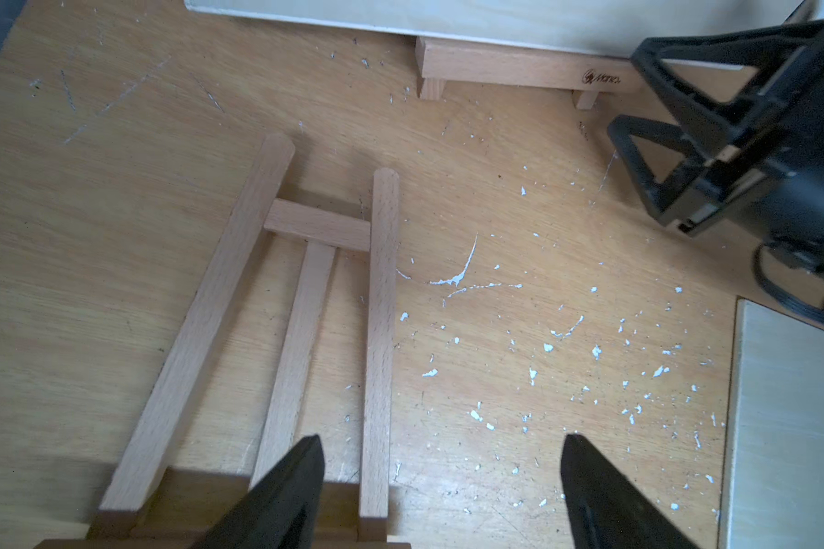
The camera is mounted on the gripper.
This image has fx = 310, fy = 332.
What's the camera's distance to the back easel at pixel (332, 231)?
(A) 20.0 cm
(B) 29.8 cm
(A) 20.0 cm
Which vertical adjustment, up or down in the camera picture, aims the jaws straight at the back easel at pixel (332, 231)?
(A) down
(B) up
(B) up
Tell me whether the back easel at pixel (332, 231) is left or right of the end effector.
(A) left
(B) right
(A) left
